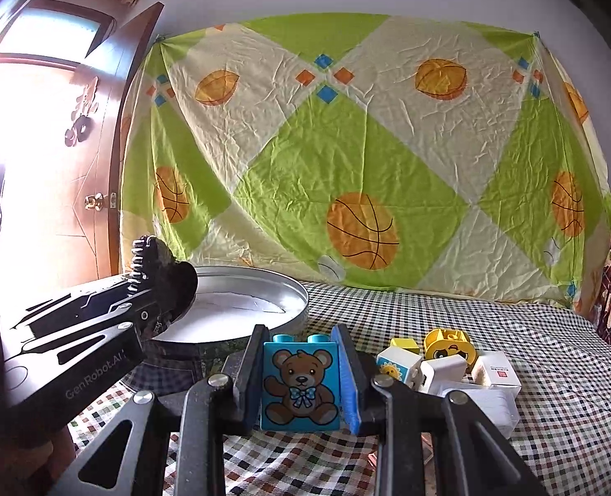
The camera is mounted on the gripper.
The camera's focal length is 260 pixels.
**Question:** Who's closer to the camera, the spot at pixel (311, 212) or the spot at pixel (182, 232)?
A: the spot at pixel (311, 212) B: the spot at pixel (182, 232)
**Answer:** A

**Question:** Which sits in front relative to the camera, the spot at pixel (109, 121) or the spot at pixel (481, 157)?
A: the spot at pixel (481, 157) B: the spot at pixel (109, 121)
**Answer:** A

**Question:** How much distance lies between the spot at pixel (109, 121) and the spot at pixel (211, 352), point to point?
A: 13.1 centimetres B: 25.5 centimetres C: 96.5 centimetres D: 49.6 centimetres
**Answer:** C

**Question:** Is the camera closer to the spot at pixel (211, 352) than to the spot at pixel (204, 200)?
A: Yes B: No
**Answer:** A

**Question:** Where along the depth axis is the spot at pixel (210, 354), counting from the camera?
A: 16.9 centimetres B: 8.4 centimetres
**Answer:** A

**Question:** Could you tell me how far apart the spot at pixel (210, 354) and the spot at pixel (182, 232) really are?
A: 211.2 centimetres B: 85.3 centimetres C: 134.3 centimetres D: 54.2 centimetres
**Answer:** D

